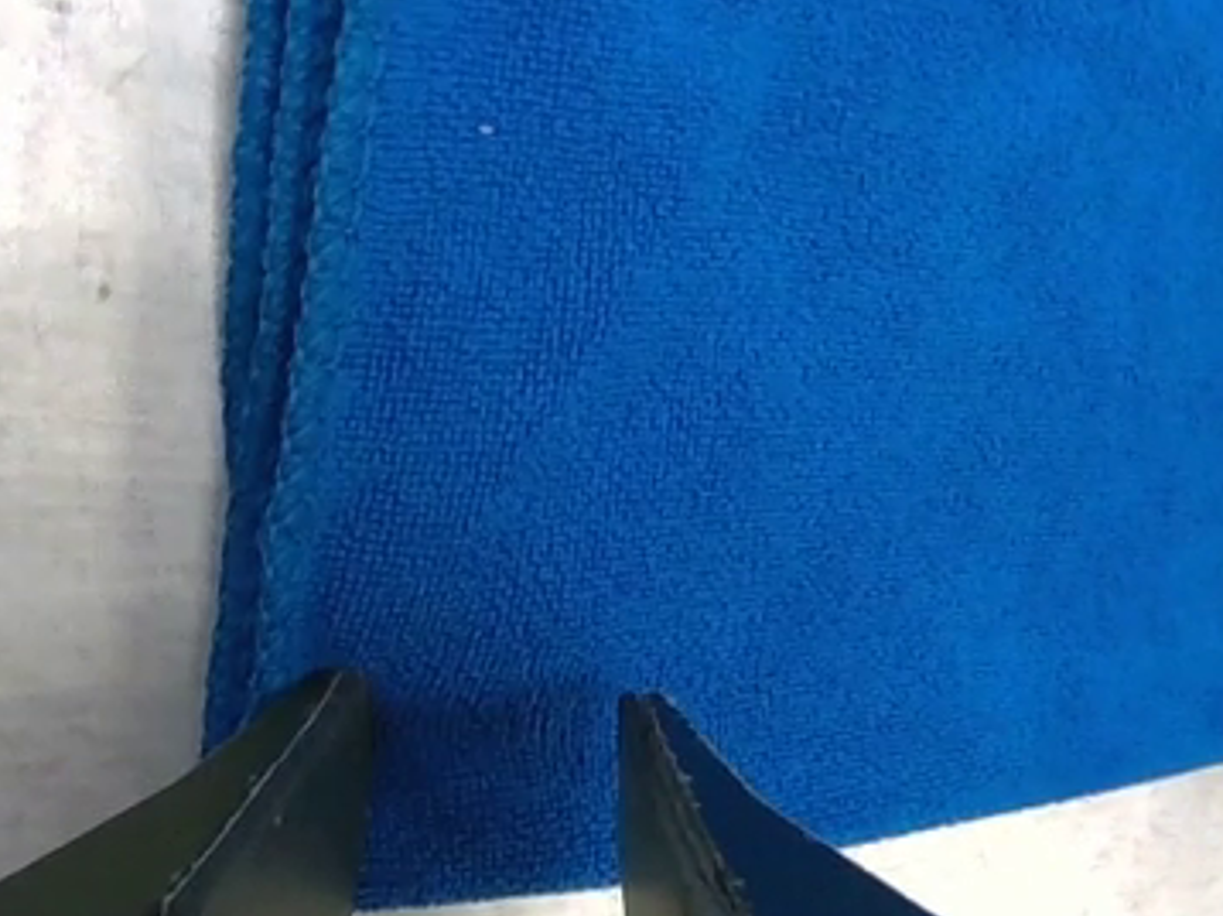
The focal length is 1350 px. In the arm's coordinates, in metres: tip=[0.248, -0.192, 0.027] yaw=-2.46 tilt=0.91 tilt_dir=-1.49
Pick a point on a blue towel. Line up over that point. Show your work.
Blue towel: pixel (896, 227)
Where the gripper would land: (433, 691)
Error right in the image ≈ 0.074 m
Error up in the image ≈ 0.056 m
Image right, in the arm's axes = (cos(yaw), sin(yaw)) = (cos(-2.46), sin(-2.46)) = (-0.777, -0.630)
Image up, in the arm's axes = (-sin(yaw), cos(yaw)) = (0.630, -0.777)
Move = error right × image right + error up × image up = 0.074 × (-0.777, -0.630) + 0.056 × (0.630, -0.777) = (-0.022, -0.090) m
Goal = tip + move = (0.248, -0.192) + (-0.022, -0.090) = (0.226, -0.282) m
Distance to move = √((-0.022)² + (-0.090)²) = 0.093 m
Lined up already (within 0.02 m)? 0.093 ≥ 0.02, so no
